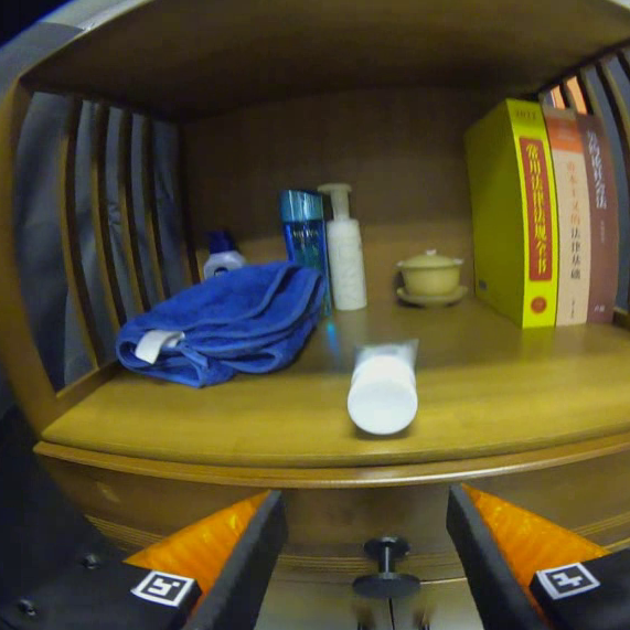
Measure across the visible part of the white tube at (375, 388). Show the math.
Real span ≈ 3.4 cm
Edge pixels: (348, 389), (416, 388)
Span in pixels = √((416 - 348)² + (389 - 388)²) = 68 px
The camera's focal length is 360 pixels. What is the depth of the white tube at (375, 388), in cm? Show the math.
Depth = focal length · real span / span in pixels = 360 · 3.4 / 68 = 18.0 cm
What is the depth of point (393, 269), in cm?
52.6
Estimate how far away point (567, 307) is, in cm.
33.6
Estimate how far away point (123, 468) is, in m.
0.180
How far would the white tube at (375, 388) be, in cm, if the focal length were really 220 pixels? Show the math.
Depth = focal length · real span / span in pixels = 220 · 3.4 / 68 = 11.0 cm
